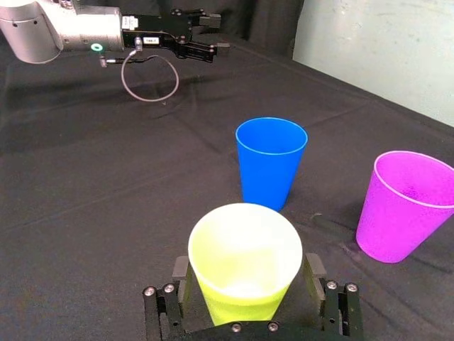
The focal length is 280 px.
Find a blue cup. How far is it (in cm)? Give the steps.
Location: (271, 160)
Edges: (237, 152), (297, 169)
Size in the image = √((297 - 237)² + (169 - 152)²) = 62 px
Physical size ≈ 5.5 cm
Distance from the camera = focal length × physical size / size in the image = 280 × 5.5 / 62 = 24.8 cm
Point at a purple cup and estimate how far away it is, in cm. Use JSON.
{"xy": [404, 206], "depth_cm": 19.3}
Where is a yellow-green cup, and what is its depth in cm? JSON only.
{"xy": [245, 263], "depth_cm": 18.5}
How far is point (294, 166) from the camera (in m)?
0.25
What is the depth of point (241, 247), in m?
0.18
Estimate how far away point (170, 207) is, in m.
0.30
